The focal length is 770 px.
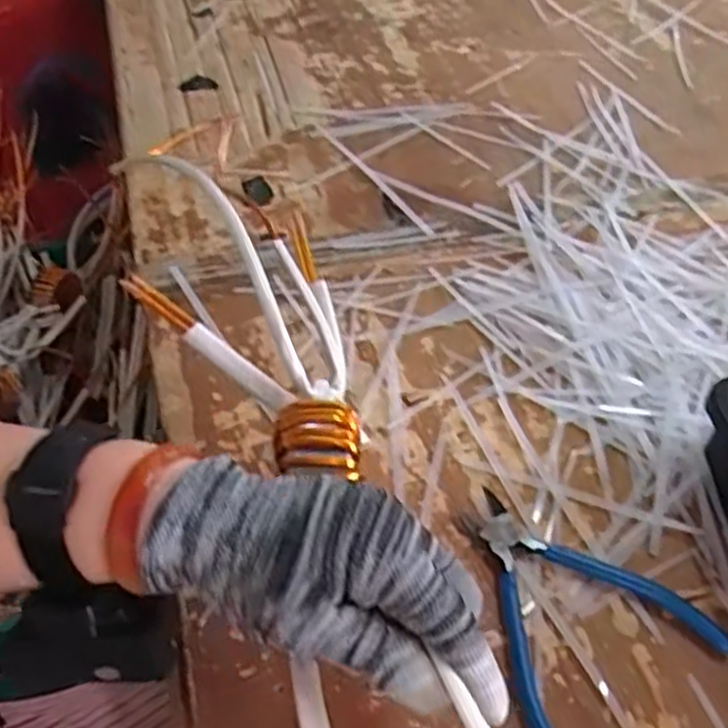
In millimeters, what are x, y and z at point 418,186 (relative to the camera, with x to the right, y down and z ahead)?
(44, -142, 612)

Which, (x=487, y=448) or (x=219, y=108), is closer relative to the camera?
(x=487, y=448)

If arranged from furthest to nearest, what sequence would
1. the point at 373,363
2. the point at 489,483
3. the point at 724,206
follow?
the point at 724,206 > the point at 373,363 > the point at 489,483

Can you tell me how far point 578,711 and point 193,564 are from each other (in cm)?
21.5

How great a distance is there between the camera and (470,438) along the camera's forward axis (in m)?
0.48

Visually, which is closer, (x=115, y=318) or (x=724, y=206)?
(x=724, y=206)

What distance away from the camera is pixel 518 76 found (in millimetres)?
716

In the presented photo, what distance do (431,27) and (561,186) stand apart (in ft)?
0.85

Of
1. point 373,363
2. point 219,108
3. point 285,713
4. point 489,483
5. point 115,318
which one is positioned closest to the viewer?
point 285,713

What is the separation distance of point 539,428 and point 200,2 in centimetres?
56.0

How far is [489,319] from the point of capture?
1.755ft

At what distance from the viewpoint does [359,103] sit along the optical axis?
2.225ft

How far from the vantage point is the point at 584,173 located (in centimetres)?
63.0

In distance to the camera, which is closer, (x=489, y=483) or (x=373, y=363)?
(x=489, y=483)

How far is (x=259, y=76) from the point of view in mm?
696

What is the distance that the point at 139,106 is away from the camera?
688mm

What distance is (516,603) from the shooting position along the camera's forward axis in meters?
0.41

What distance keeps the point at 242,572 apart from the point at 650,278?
0.39m

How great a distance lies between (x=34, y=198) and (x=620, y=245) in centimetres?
85.5

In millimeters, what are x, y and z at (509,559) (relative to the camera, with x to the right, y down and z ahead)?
(79, 106, 420)

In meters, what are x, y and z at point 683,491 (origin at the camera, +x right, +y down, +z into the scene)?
(0.190, 0.075, 0.456)

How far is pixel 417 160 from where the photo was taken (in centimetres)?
63.0

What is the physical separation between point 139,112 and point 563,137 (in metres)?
0.38
